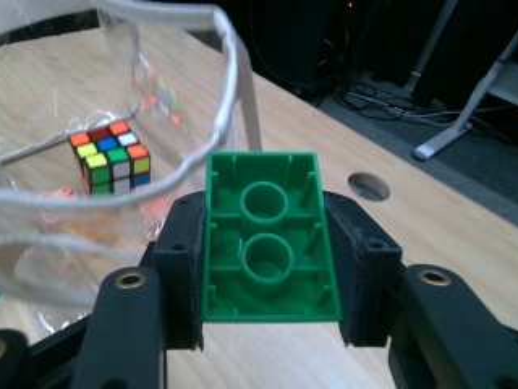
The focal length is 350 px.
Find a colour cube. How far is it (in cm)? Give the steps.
Pixel: (110, 151)
Edges: (81, 170), (145, 147)
Span in the image = √((145 − 81)² + (170 − 147)²) = 68 px
True span ≈ 5.8 cm
Depth = focal length × true span / span in the image = 350 × 5.8 / 68 = 29.9 cm
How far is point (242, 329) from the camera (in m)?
0.27
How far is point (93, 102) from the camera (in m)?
0.46
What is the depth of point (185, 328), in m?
0.07
